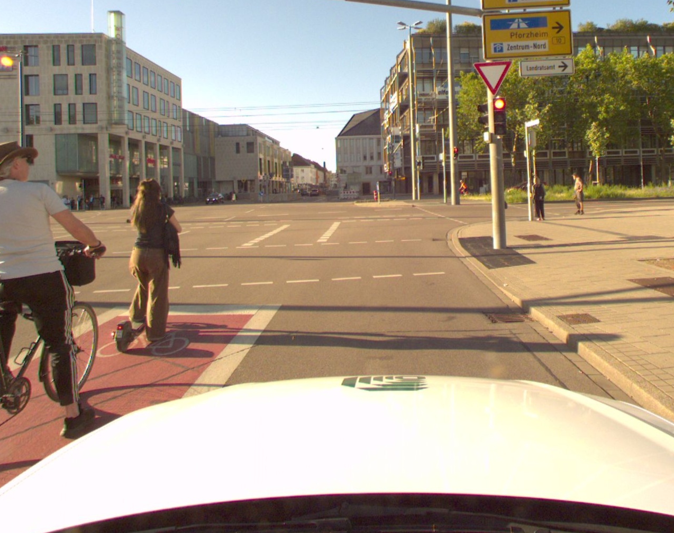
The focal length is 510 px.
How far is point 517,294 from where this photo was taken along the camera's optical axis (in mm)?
6622

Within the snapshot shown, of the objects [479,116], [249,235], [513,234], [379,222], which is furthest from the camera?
[479,116]

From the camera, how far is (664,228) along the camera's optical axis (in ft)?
42.0

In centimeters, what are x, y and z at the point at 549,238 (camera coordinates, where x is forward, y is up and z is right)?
(1224, 64, 524)

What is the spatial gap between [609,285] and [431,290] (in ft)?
7.76

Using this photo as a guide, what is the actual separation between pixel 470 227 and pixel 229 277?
946 cm

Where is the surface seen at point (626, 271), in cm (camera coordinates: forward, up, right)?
(750, -9, 437)

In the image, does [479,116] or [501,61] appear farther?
[479,116]

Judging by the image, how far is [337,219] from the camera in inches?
842

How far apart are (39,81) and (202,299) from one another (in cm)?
6741

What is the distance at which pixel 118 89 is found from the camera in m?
62.4

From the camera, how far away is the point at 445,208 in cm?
2616

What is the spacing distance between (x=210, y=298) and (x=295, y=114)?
1214 inches

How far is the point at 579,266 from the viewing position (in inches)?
324

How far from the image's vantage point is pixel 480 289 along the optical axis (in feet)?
24.0

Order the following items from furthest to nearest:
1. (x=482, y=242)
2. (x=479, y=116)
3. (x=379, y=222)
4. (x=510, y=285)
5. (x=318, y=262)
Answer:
(x=479, y=116)
(x=379, y=222)
(x=482, y=242)
(x=318, y=262)
(x=510, y=285)

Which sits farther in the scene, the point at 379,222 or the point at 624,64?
the point at 624,64

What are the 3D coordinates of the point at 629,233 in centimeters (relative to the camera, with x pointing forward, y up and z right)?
(1234, 79, 734)

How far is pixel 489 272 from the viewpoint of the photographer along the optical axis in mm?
8531

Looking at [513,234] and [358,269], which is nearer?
[358,269]

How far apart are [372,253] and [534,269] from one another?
3.70 metres

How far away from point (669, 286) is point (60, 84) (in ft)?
230

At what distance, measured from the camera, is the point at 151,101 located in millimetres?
74778
